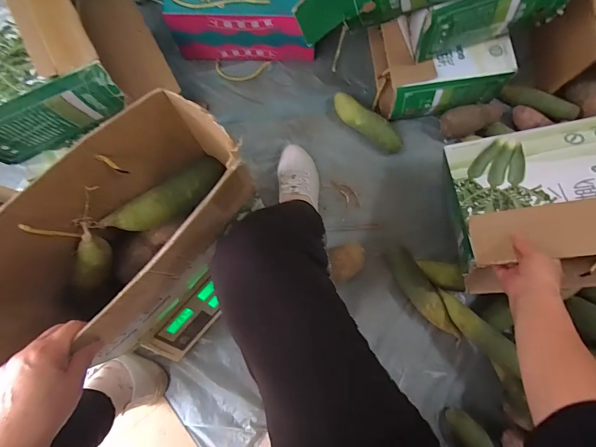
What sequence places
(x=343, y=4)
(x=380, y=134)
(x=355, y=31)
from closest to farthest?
(x=343, y=4), (x=380, y=134), (x=355, y=31)

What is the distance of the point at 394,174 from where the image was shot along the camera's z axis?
74.3cm

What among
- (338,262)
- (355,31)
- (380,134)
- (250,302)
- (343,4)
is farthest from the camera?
(355,31)

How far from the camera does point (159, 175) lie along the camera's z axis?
1.676 ft

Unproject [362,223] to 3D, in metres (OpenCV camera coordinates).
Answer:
(0.153, -0.002, 0.727)

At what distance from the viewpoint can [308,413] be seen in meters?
0.328

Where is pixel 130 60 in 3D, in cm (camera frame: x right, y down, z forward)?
(-34.5, -33.6, 64.5)

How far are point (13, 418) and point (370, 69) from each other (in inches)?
35.13

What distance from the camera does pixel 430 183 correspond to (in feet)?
2.403

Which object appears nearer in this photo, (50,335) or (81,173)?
(50,335)

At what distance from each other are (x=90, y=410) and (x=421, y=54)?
2.775 ft

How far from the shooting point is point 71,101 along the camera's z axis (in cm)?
53.6

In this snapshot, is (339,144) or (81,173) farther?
(339,144)

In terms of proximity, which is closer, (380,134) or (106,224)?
(106,224)

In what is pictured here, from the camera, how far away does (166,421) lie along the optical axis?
2.185ft

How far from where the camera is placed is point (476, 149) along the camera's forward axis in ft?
1.984

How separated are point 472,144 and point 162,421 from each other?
0.850 metres

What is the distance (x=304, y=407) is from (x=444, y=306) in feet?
1.425

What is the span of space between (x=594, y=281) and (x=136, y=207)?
832 mm

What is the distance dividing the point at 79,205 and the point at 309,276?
1.103 feet

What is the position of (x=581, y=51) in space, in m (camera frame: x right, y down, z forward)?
(0.623, -0.377, 0.663)

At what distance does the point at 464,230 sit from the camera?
1.773 ft

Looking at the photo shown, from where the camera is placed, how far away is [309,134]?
0.778m
